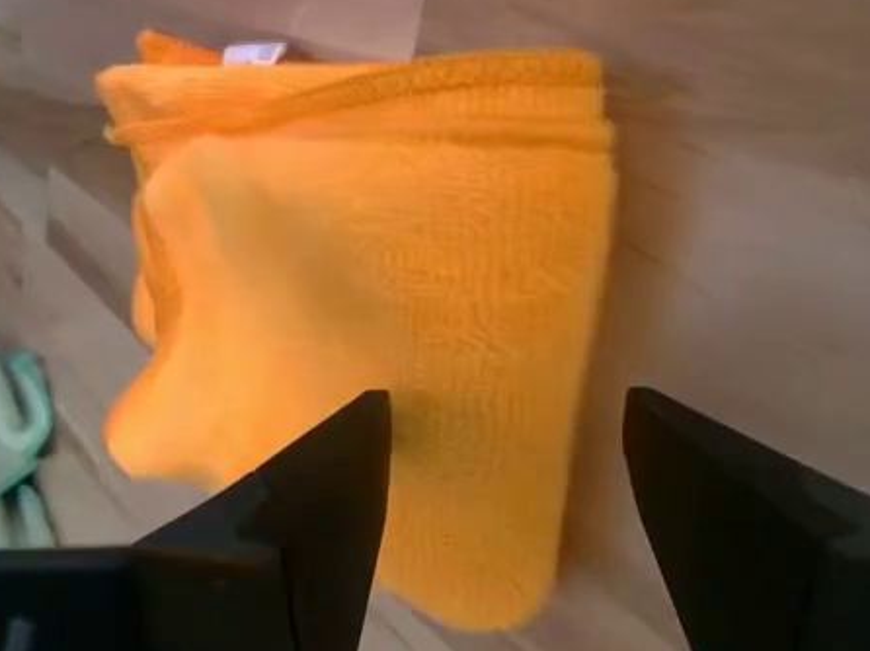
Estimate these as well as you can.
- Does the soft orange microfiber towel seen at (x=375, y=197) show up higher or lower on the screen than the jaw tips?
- In the image, the soft orange microfiber towel seen at (x=375, y=197) appears higher than the jaw tips.
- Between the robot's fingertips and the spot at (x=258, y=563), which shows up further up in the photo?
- In the photo, the robot's fingertips appear further up.
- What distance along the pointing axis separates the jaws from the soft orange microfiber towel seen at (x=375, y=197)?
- Something like 2.8 cm.
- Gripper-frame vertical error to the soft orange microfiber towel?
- 3.3 cm up in the tool frame.
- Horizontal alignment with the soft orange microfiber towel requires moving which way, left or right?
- left
